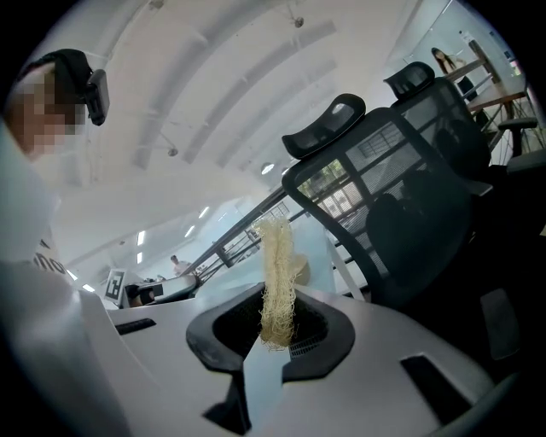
How far does the point at (229, 218) lie from the point of view of this shot? -> 5.95m.
How far from the camera would you say the point at (180, 155) is? -> 2.82m.
Estimate the real-world distance between the point at (357, 198) and the point at (275, 133). -> 5.00m.
Okay, the point at (188, 137) versus the point at (194, 110): which one's closer to the camera? -> The point at (194, 110).
Depth-wise, the point at (357, 198) or the point at (275, 133): which comes first? -> The point at (357, 198).
What is the distance between the point at (384, 274) and the point at (188, 137), measured point to point? -> 3.86m.
Range to the point at (384, 274)? -> 0.24m.
